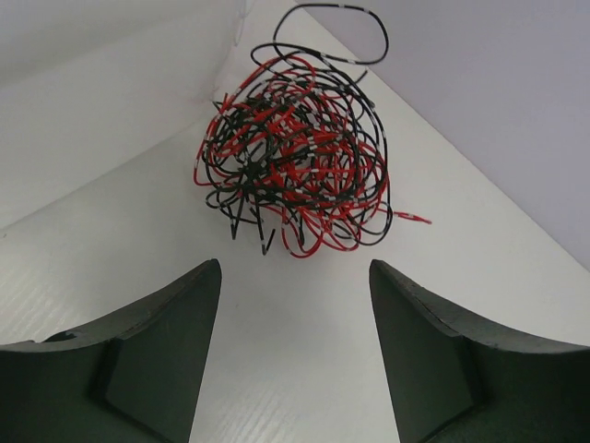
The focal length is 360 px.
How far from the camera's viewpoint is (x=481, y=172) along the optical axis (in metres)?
0.27

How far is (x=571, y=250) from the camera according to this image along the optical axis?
279mm

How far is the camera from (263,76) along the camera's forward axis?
226mm

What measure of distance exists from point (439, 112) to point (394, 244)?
0.314ft

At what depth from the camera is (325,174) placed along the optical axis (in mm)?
190

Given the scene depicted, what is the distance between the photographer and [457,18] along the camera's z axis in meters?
0.19

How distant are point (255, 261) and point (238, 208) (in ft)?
0.10

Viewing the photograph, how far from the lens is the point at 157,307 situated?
0.308 feet

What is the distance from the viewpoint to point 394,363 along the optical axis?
115mm

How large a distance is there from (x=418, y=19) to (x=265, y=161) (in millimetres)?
123

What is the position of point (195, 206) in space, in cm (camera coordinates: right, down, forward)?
(-5.5, -1.1, 19.7)

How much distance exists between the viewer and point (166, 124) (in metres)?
0.20

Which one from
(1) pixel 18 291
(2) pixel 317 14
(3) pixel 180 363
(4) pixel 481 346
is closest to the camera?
(4) pixel 481 346

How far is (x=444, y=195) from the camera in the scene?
25.8 centimetres

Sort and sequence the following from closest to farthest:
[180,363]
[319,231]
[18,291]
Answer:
[180,363], [18,291], [319,231]

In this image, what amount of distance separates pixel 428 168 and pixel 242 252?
0.15m

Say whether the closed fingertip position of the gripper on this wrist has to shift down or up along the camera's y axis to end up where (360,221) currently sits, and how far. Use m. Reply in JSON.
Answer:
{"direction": "up", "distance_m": 0.020}

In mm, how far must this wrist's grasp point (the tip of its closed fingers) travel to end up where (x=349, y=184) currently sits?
66

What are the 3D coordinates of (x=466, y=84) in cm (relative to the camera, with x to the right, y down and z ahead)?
(10.3, -8.7, 21.8)

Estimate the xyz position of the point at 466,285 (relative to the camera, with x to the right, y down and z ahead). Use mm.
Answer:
(116, 40, 248)

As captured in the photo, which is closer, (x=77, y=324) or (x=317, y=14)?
(x=77, y=324)

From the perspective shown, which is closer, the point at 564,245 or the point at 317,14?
the point at 317,14

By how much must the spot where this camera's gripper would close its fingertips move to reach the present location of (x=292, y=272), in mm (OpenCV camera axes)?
(-1, 9, 58)

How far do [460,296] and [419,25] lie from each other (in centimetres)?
17.2

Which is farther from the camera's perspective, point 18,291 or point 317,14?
point 317,14

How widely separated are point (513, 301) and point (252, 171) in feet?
0.69

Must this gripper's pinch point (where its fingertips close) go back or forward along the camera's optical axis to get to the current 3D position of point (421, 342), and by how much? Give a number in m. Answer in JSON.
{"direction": "back", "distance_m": 0.060}
